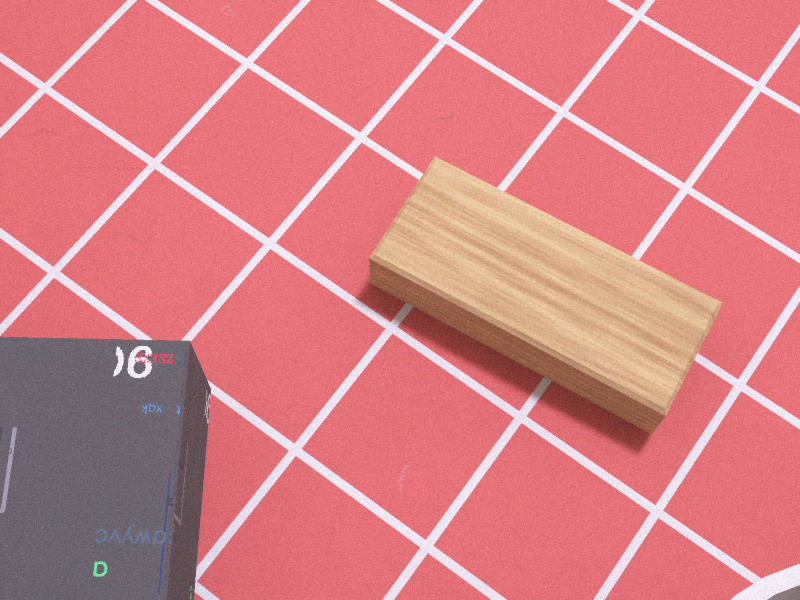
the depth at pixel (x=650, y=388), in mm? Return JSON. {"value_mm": 287}
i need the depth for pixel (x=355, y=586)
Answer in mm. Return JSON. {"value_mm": 286}
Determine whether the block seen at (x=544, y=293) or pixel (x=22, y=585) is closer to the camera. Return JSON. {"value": "pixel (x=22, y=585)"}
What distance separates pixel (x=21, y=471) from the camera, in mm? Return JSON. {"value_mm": 258}
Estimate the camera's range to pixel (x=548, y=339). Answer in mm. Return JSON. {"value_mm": 291}
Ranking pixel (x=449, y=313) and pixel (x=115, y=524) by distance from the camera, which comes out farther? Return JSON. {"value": "pixel (x=449, y=313)"}
